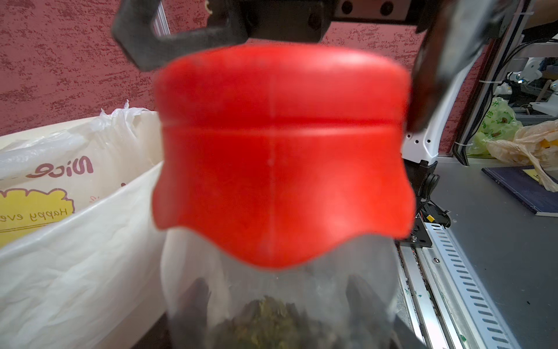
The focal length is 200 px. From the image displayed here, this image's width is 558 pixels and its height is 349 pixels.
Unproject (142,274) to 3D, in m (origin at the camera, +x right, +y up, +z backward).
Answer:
(-0.092, -0.065, -0.134)

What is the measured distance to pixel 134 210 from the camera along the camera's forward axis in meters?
0.123

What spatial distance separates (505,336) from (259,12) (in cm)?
49.7

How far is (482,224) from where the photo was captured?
1.469 feet

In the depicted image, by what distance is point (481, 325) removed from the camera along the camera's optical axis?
300 millimetres

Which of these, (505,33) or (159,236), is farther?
(505,33)

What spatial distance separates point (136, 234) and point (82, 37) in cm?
62.7

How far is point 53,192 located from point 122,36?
0.960ft

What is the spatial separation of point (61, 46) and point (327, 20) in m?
0.642

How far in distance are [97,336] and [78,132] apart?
25.0 centimetres

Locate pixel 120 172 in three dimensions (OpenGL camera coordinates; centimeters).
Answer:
(-23.7, 0.0, -29.7)

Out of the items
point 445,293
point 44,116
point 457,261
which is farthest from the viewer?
point 44,116

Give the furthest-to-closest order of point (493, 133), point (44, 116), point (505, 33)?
point (493, 133)
point (505, 33)
point (44, 116)

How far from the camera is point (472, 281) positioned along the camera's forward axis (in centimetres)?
35.2

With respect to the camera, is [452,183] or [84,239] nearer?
[84,239]

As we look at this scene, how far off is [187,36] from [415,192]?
1.449 feet

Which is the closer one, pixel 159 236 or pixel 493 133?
pixel 159 236

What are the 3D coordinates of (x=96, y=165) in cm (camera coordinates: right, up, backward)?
(-25.9, 1.1, -28.1)

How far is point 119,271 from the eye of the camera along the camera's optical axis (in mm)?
122

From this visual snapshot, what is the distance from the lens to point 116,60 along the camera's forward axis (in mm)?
559

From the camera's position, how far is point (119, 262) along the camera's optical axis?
4.74 inches

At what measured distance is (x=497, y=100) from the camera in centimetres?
61.1

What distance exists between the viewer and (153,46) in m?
0.081
